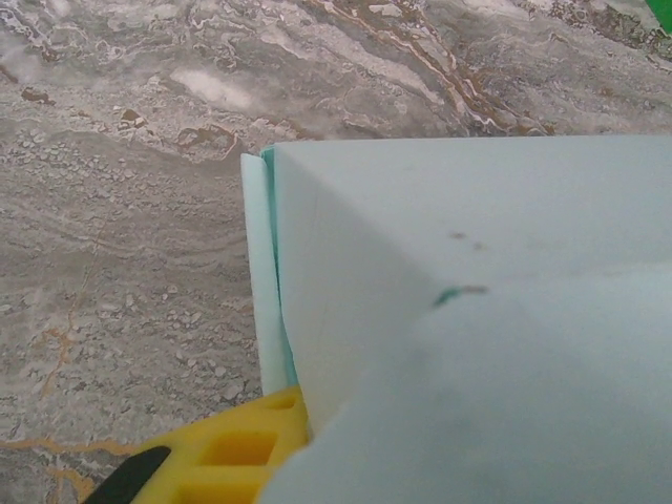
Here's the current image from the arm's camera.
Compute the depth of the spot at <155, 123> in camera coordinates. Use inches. ~6.2 inches.
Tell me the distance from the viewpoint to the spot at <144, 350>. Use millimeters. ~132 millimeters.
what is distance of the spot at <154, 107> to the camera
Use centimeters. ~16.1 centimeters.
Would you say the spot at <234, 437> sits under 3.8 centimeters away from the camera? No.
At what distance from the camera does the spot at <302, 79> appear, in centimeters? ~17.9 centimeters.
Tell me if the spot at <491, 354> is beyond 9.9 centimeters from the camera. No.
